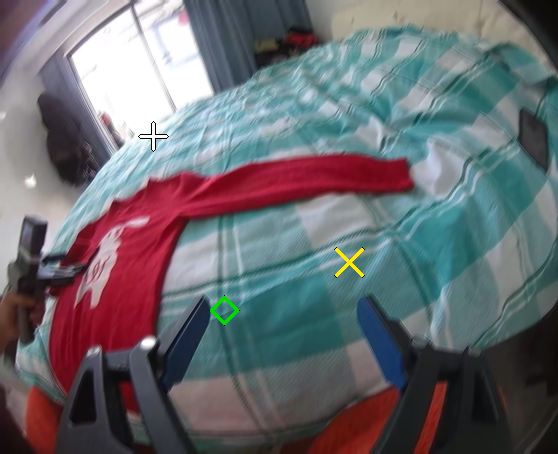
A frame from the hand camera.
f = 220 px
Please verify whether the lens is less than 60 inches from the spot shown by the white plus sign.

yes

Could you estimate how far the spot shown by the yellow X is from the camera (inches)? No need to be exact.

7 inches

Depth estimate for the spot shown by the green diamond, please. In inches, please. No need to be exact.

7 inches

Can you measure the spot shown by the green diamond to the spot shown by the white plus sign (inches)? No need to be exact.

45 inches

